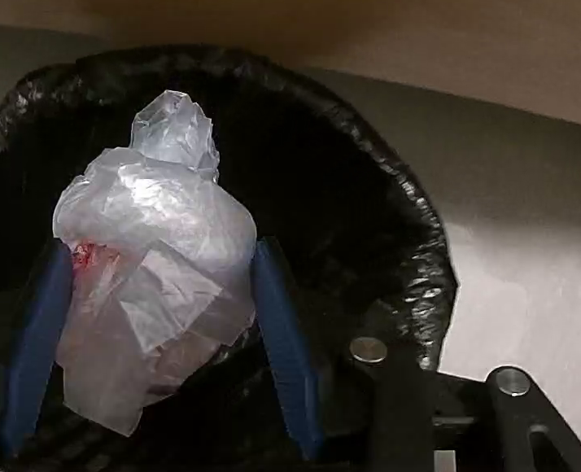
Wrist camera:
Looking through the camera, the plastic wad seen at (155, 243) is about 11.2 centimetres away.
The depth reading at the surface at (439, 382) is 8.5 centimetres.
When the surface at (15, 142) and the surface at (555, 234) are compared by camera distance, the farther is the surface at (555, 234).
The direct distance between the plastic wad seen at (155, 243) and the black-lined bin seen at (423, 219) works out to 15.7 centimetres.
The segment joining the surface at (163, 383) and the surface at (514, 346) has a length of 53.1 centimetres.
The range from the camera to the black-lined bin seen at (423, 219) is 23.7 centimetres.
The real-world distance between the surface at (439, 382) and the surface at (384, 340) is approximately 1.3 centimetres.
